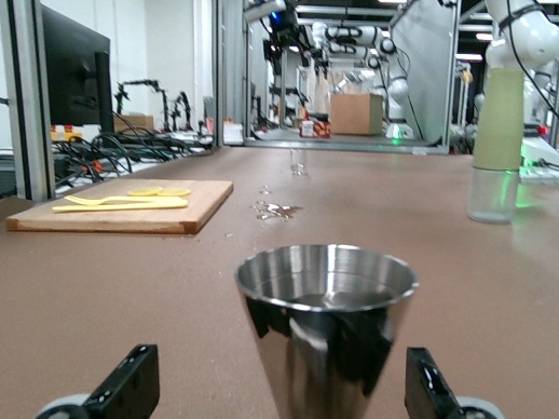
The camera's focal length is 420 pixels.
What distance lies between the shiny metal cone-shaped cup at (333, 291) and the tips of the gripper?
The distance from the fingertips to the shiny metal cone-shaped cup is 4.8 cm.
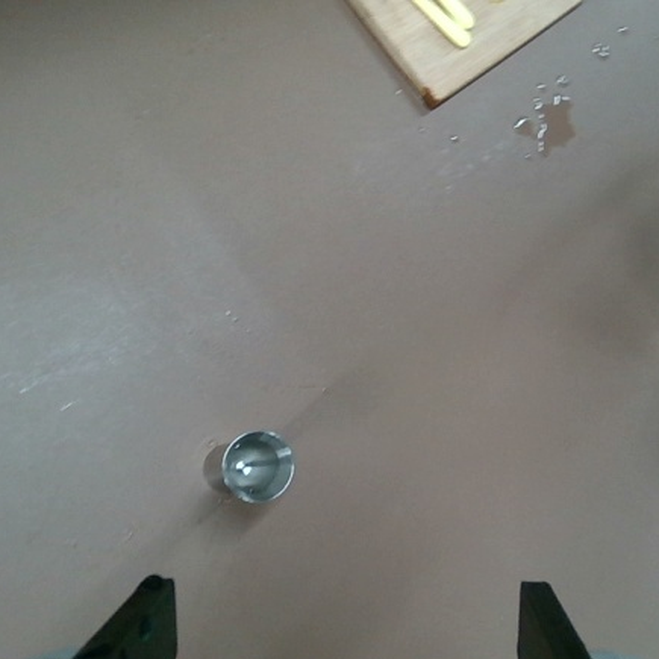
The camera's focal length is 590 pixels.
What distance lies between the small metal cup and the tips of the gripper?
The distance from the fingertips to the small metal cup is 25.7 cm.
